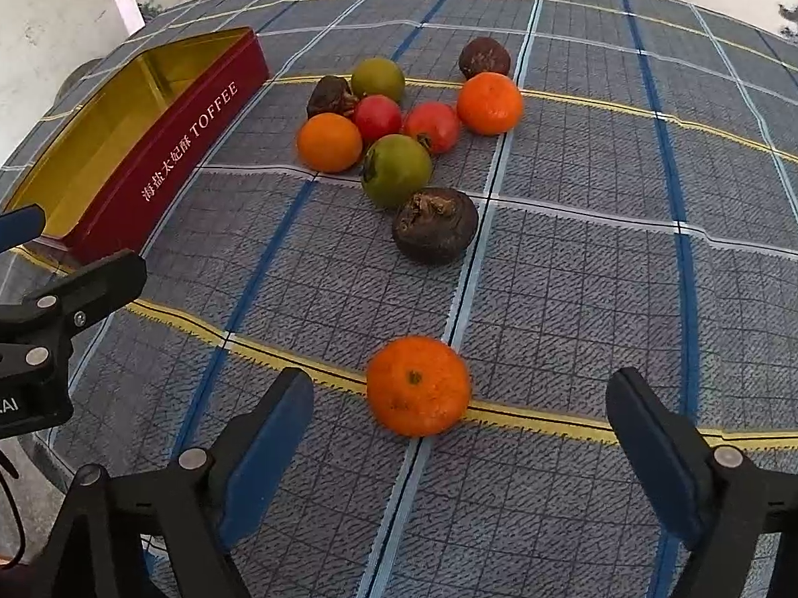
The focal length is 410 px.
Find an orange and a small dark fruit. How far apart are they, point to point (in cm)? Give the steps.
Orange: pixel (330, 141), depth ~ 21.2 cm
Small dark fruit: pixel (434, 226), depth ~ 17.8 cm
Gap in the image plane ~ 7.8 cm
Depth gap = 21.2 - 17.8 = 3.4 cm
Total distance = sqrt(gap in the image plane**2 + depth gap**2) = sqrt(7.8**2 + 3.4**2) = 8.5 cm
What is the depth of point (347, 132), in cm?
21.4
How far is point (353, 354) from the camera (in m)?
0.168
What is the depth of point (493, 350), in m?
0.167
